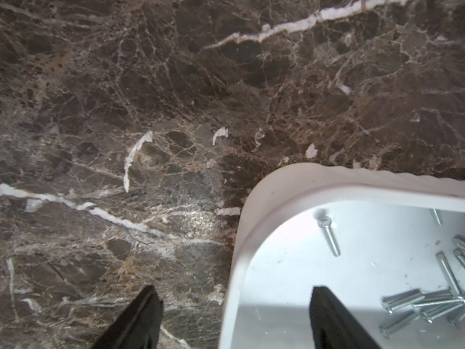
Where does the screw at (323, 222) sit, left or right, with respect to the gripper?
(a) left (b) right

b

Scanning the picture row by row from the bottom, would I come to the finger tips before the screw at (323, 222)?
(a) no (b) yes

b

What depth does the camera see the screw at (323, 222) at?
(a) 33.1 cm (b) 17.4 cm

b

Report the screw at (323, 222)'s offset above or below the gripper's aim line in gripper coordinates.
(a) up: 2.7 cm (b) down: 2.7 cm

b

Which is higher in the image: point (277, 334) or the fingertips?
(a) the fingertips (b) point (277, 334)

a

